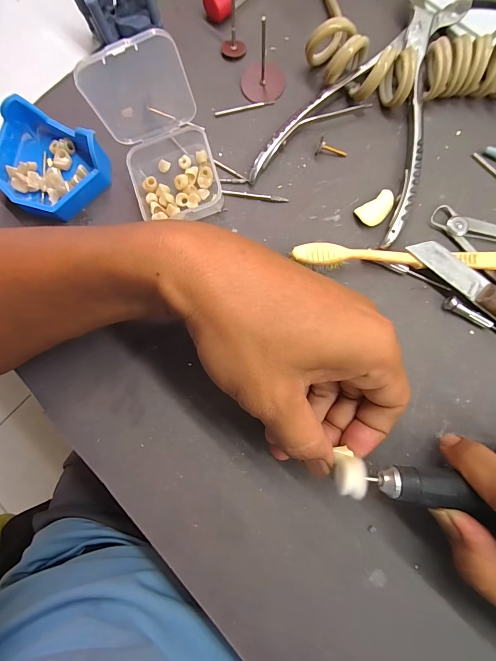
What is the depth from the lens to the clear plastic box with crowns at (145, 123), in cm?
22.2
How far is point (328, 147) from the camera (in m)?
0.22
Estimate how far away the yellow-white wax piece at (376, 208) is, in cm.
21.4
